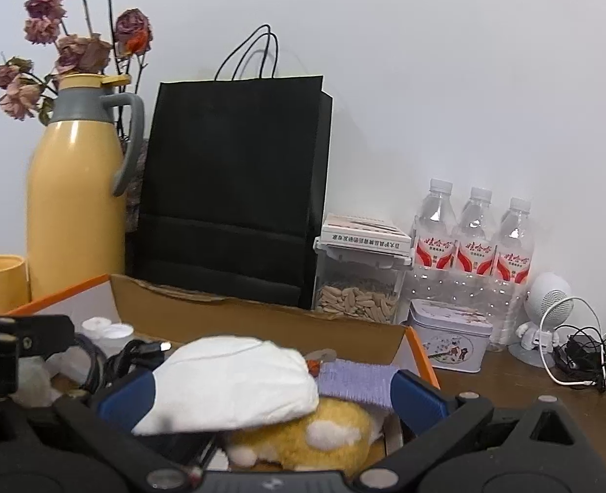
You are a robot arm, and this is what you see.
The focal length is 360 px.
For this image, determine the depth of the surface at (478, 438). Use centimeters.
8

What's the camera-distance offset of the black bag located at (232, 188) beyond the box located at (253, 319)? Use centimeters.
12

Quick check: how far is the box located at (253, 319) from the toy located at (313, 436)? Use centimeters.
17

For this image, determine the depth of the white cloth located at (235, 385). Use centimeters.
20

Please tell me the depth of the surface at (420, 215) as seen from the camera. Use centimeters.
50

